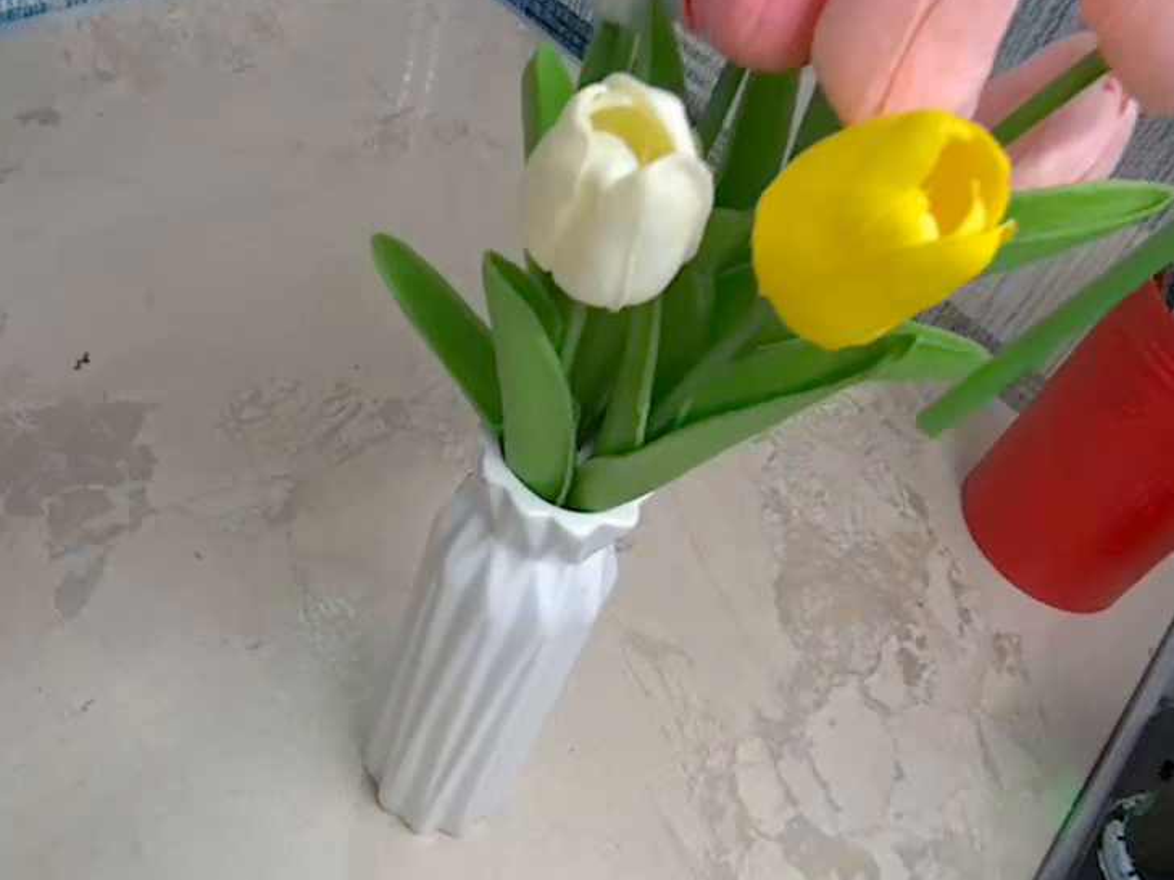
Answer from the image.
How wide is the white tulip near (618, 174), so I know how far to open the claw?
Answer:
Around 3.3 cm
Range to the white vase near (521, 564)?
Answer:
Around 31.2 cm
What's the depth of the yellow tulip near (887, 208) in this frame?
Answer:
Around 17.5 cm
